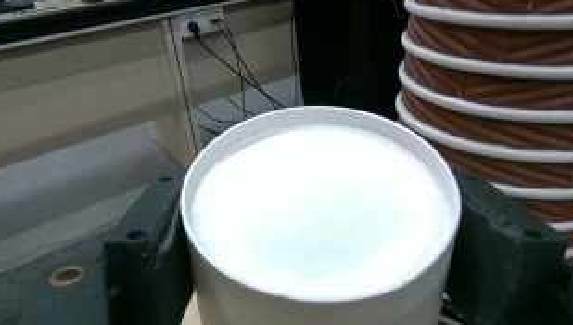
In this image, the depth of the upturned white cup seen at <319, 221> is roughly 8.1cm.
The spot at <80, 2> has a depth from the camera of 127.4cm.
The camera is separated from the spot at <97, 25> by 85.6cm.
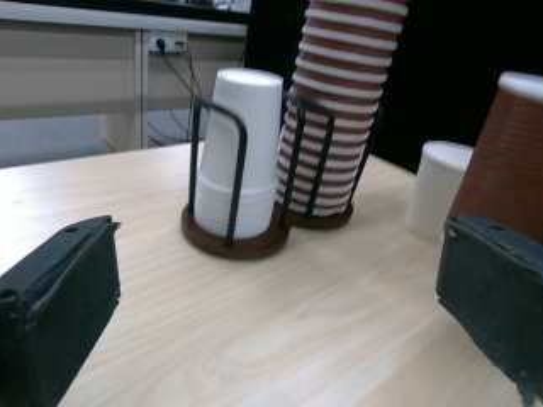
In this image, the depth of the spot at <189, 377> is roughly 21.9cm.
The spot at <357, 299> has a depth from the camera of 30.7cm.
The camera is separated from the spot at <431, 302> by 32.1cm.
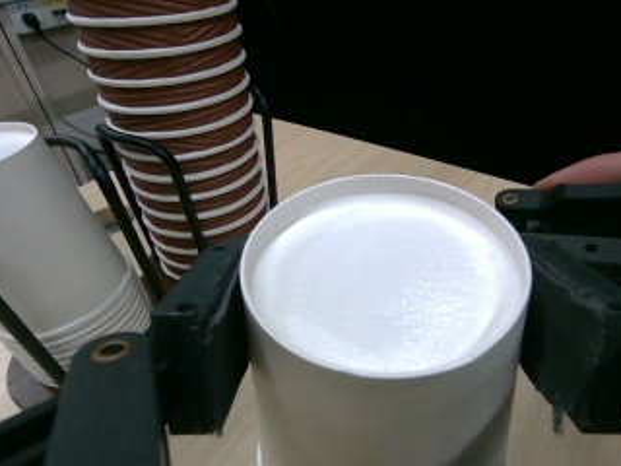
In this image, the depth of the cup wall seen at <385, 414> is roughly 6.9cm.
The spot at <214, 342> has a depth from the camera of 7.6cm.
The camera is separated from the spot at <41, 257> by 20.9cm.
